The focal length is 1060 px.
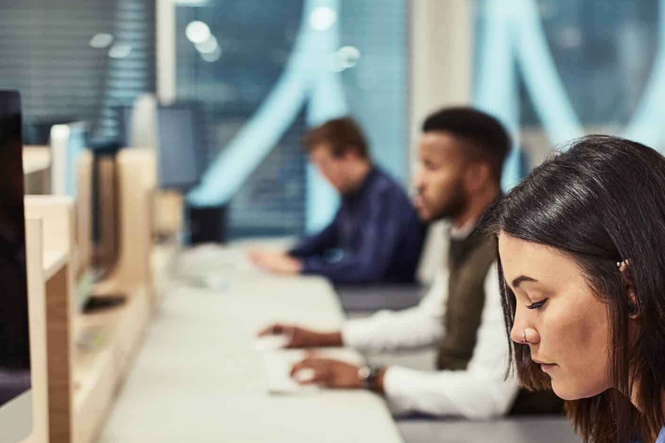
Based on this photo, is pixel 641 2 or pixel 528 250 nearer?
pixel 528 250

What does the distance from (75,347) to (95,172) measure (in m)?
0.74

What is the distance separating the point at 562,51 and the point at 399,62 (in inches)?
35.0

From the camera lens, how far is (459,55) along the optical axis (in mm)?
5339

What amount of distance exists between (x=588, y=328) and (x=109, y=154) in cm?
233

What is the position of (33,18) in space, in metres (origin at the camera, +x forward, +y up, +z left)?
(5.44, 1.01, 1.49)

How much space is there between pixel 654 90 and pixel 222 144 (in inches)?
91.8

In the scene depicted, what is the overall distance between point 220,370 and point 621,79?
3.84 m

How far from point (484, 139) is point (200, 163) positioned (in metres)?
2.64

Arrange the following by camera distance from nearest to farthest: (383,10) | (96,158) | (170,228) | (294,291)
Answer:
1. (96,158)
2. (294,291)
3. (170,228)
4. (383,10)

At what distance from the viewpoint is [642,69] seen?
566cm

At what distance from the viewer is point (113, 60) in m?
5.49

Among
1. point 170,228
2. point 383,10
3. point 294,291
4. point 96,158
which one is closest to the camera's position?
point 96,158

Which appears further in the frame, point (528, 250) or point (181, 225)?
point (181, 225)

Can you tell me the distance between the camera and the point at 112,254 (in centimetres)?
308

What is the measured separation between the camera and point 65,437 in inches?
65.7

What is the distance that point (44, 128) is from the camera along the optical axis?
10.4 ft

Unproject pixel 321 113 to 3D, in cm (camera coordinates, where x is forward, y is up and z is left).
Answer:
(560, 57, 6)

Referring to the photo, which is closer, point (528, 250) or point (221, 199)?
point (528, 250)

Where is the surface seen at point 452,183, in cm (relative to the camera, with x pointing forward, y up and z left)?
(258, 9, -29)

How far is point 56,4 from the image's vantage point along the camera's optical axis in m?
5.45

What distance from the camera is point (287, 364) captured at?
8.02 feet

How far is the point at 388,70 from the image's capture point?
5583 millimetres
